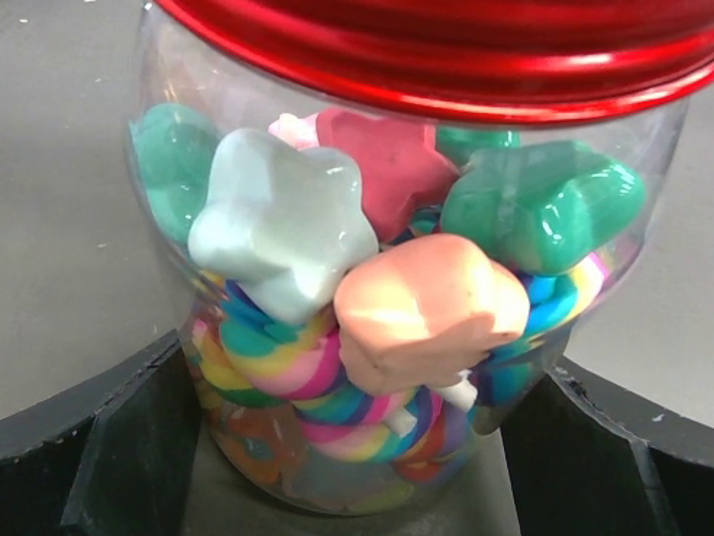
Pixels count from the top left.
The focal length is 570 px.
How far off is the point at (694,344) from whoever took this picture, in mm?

172

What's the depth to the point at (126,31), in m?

0.231

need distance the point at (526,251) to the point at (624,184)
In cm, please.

1.5

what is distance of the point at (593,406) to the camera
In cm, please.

9.1

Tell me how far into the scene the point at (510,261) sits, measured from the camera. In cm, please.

6.8

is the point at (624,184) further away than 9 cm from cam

nope

